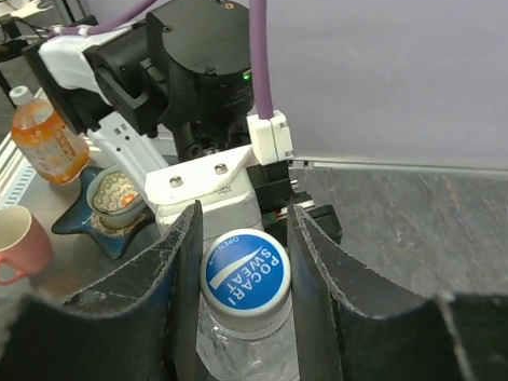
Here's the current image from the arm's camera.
Which way should the wrist shift in the image, right or left, to go from hovering above the bottle near <58, 153> to hovering above the white ribbed cap near <246, 264>? Right.
If the arm must grab whichever item is horizontally nearer the right edge of the image, which does it take, the bottle near <58, 153> or the white ribbed cap near <246, 264>? The white ribbed cap.
If a point cloud filter discards everything nearer than a cutoff distance, which of the bottle near <58, 153> or the white ribbed cap near <246, 264> could survive while the other is cut? The bottle.
Is the claim 'the bottle near <58, 153> is nearer the camera than the white ribbed cap near <246, 264>' true? No.
